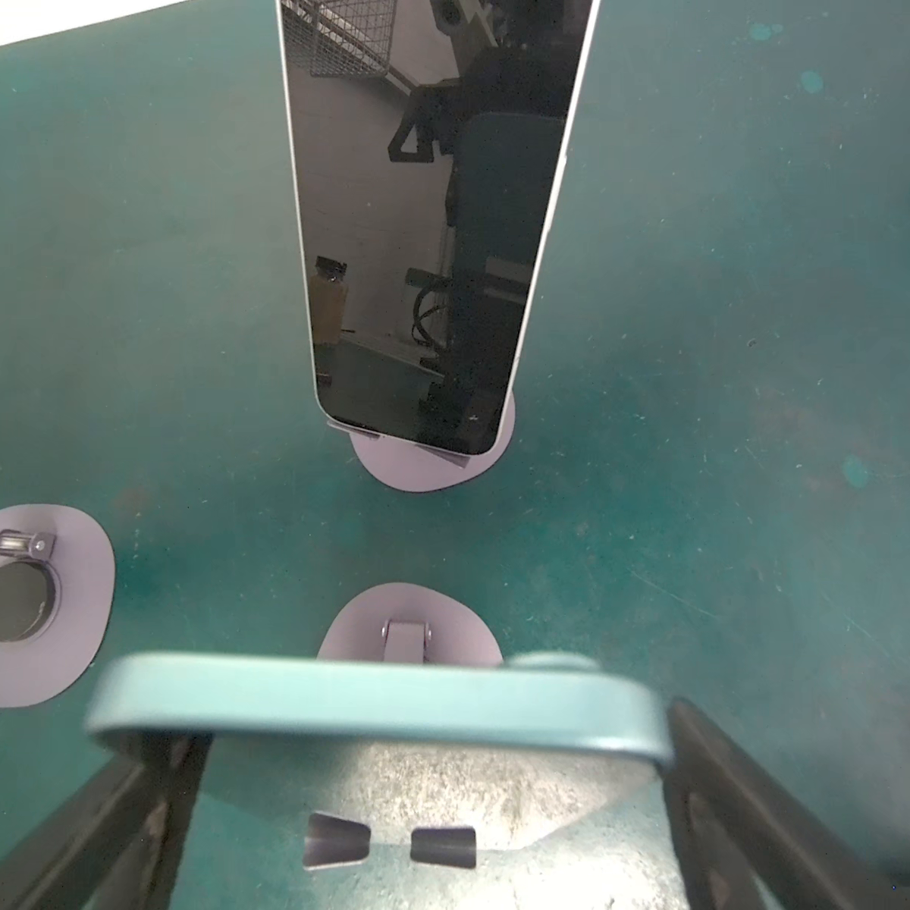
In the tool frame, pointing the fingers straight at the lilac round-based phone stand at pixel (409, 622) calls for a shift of 0.7 centimetres to the left and 8.0 centimetres down.
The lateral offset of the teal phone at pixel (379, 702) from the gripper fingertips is 0.5 centimetres to the left.
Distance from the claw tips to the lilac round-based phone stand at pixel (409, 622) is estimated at 13.4 centimetres.
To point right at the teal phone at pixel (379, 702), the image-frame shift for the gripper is up.
